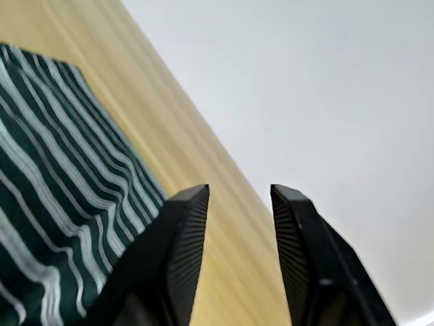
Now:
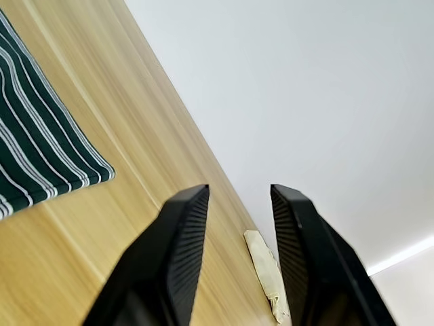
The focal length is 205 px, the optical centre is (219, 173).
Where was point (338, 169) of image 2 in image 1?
[383, 199]
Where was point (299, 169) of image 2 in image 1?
[339, 202]
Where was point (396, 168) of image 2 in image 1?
out of view
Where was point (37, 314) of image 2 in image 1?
out of view
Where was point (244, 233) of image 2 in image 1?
hidden
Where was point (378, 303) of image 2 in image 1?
on the gripper
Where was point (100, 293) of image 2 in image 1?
on the gripper
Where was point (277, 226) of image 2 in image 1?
on the gripper
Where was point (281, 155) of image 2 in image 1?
[318, 189]
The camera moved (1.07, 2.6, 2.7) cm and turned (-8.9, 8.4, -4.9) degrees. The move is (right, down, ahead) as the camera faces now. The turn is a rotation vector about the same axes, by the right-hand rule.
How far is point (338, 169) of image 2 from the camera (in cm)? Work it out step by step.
In image 1: (383, 199)
Lens distortion: small
Without the rotation = (383, 199) rotated by (8.9, -8.4, 4.9) degrees = (336, 177)
Parallax in y = 177 − 169 = 8 px, too small to triangulate
Depth by eye ≈ 63.7 cm
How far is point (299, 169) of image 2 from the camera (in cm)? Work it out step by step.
In image 1: (339, 202)
Lens distortion: small
Without the rotation = (339, 202) rotated by (8.9, -8.4, 4.9) degrees = (299, 177)
Parallax in y = 177 − 169 = 8 px, too small to triangulate
Depth by eye ≈ 64.3 cm
